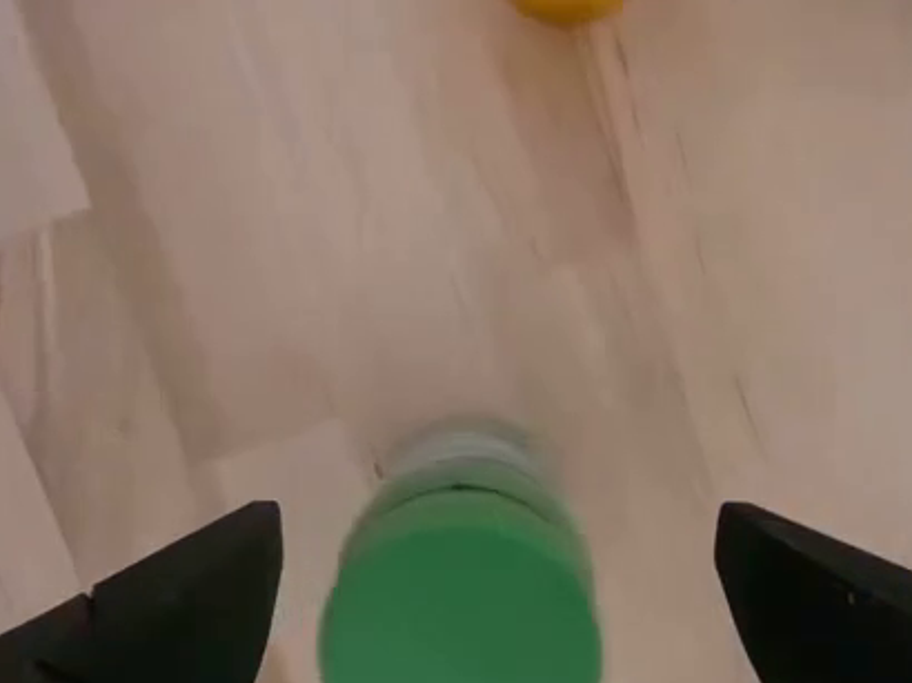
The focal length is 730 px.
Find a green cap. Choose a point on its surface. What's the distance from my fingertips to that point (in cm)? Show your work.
Where the fingertips would meet: pixel (510, 529), depth ≈ 10.9 cm
Green cap: pixel (461, 635), depth ≈ 10.4 cm
Ahead = object depth - fingertip depth = 10.4 - 10.9 = -0.5 cm
Right of the fingertips ≈ -0.7 cm
Down from the fingertips ≈ 1.5 cm
Straight-line distance = sqrt(ahead^2 + right^2 + down^2) = sqrt((-0.5)^2 + (-0.7)^2 + 1.5^2) = 1.7 cm
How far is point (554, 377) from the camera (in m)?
0.198
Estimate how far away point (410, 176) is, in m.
0.195
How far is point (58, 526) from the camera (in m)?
0.212
